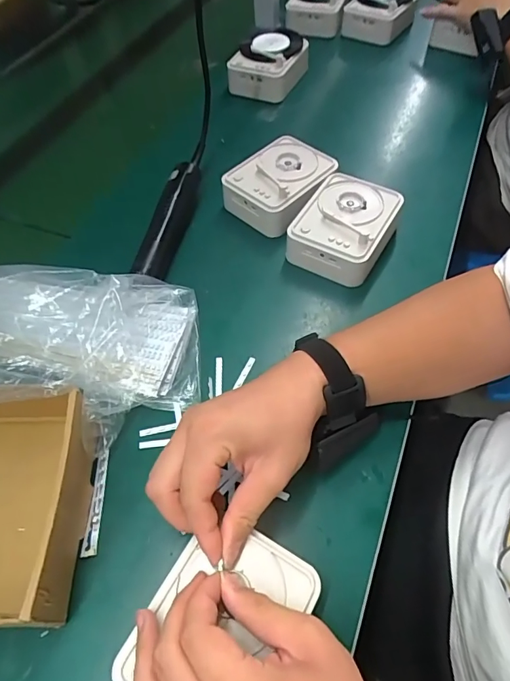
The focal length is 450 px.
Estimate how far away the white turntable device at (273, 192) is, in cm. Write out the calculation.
Opposite edges: (303, 142), (240, 219)
Real size ≈ 12.8 cm
Apparent size = √((303 - 240)² + (219 - 142)²) = 99 px
Depth = focal length · real size / apparent size = 450 · 12.8 / 99 = 58.2 cm
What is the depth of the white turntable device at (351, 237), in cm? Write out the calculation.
Opposite edges: (362, 179), (321, 276)
Real size ≈ 12.4 cm
Apparent size = √((362 - 321)² + (276 - 179)²) = 105 px
Depth = focal length · real size / apparent size = 450 · 12.4 / 105 = 53.1 cm
